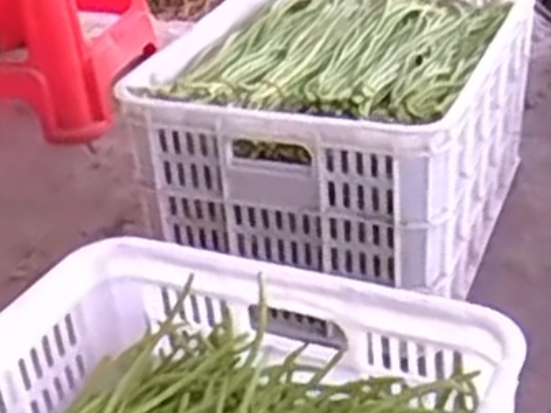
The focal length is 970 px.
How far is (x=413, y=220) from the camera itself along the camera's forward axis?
1.085 metres

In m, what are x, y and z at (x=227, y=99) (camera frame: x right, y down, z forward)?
(-0.054, -0.123, 1.111)

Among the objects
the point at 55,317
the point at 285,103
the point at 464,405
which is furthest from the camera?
the point at 285,103

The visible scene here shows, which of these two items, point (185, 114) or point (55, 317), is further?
point (185, 114)

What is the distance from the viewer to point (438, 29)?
131.0 centimetres

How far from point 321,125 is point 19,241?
2.005ft

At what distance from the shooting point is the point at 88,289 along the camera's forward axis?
0.883 metres

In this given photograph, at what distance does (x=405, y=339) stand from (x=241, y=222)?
42.4cm

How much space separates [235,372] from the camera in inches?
34.37

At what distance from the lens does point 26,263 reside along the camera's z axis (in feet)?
4.691

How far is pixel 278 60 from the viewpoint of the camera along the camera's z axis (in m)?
1.224

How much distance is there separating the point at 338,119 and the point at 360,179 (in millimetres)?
73

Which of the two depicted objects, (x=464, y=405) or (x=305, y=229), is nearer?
(x=464, y=405)

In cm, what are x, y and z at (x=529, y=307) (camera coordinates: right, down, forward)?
(34.5, 13.6, 129.1)

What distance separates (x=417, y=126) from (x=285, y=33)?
35.3cm

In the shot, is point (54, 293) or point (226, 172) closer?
point (54, 293)

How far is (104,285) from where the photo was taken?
89.7 centimetres

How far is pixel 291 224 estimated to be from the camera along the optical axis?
3.772 ft

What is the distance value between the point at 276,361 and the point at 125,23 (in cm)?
116.9

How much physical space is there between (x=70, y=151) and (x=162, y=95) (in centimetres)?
63.0

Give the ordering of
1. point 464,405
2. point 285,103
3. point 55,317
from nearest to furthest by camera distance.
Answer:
point 464,405
point 55,317
point 285,103

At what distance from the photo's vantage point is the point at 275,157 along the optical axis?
3.690 feet

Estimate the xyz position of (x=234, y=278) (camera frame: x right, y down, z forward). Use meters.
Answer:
(-0.036, 0.063, 0.848)
